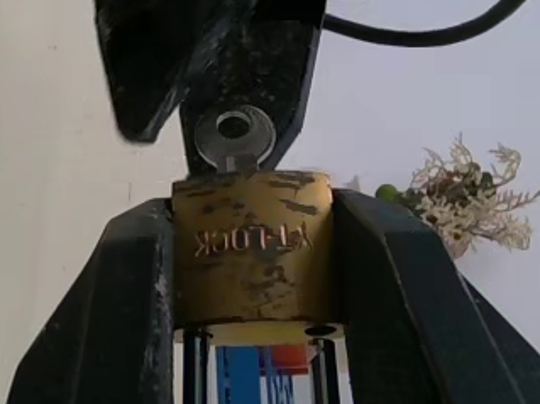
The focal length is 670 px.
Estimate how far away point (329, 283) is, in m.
0.09
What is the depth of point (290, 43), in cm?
14.1
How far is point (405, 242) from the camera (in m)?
0.08
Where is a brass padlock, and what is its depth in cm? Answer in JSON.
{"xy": [253, 230], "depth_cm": 9.2}
